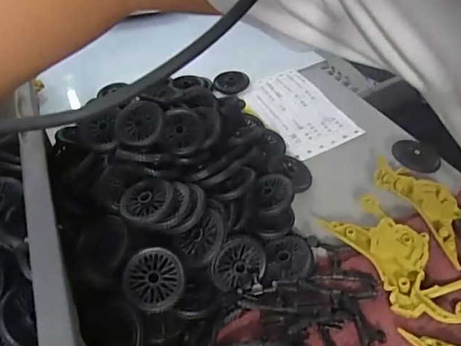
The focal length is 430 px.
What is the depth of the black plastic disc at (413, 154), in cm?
35.2
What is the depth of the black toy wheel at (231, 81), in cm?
46.3
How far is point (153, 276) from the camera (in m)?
0.260
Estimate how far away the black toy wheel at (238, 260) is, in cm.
27.7
